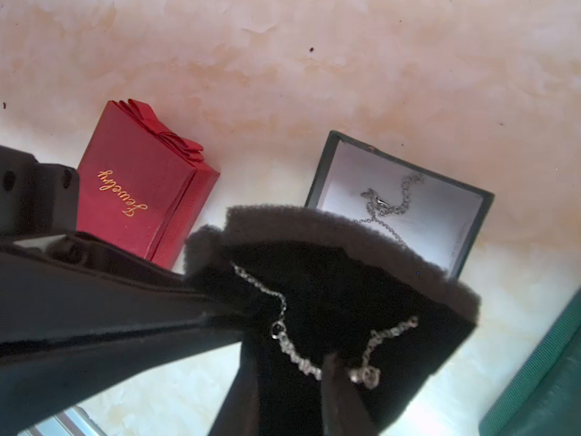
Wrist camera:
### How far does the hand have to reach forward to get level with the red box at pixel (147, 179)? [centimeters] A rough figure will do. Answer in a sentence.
In the gripper's forward direction, the gap from the tips to the red box at pixel (147, 179) measures 13 centimeters.

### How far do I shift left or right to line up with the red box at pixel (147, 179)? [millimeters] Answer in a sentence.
I need to move sideways to line up with the red box at pixel (147, 179), and the move is 86 millimeters left.

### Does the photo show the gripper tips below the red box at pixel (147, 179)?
Yes.

